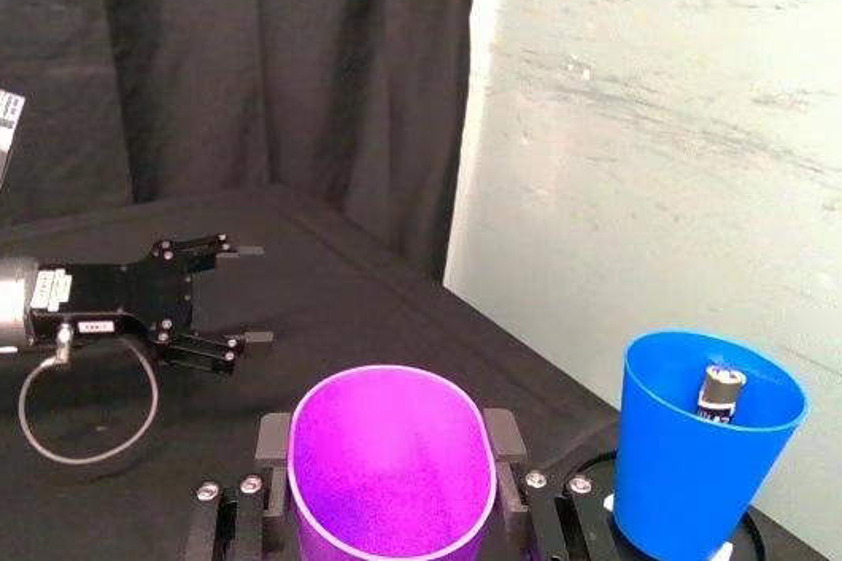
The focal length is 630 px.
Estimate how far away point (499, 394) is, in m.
0.507
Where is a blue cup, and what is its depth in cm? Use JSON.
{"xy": [693, 471], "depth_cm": 22.9}
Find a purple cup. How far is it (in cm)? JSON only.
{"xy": [393, 474], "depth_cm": 17.2}
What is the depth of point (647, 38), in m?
0.716
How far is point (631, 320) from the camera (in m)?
0.813
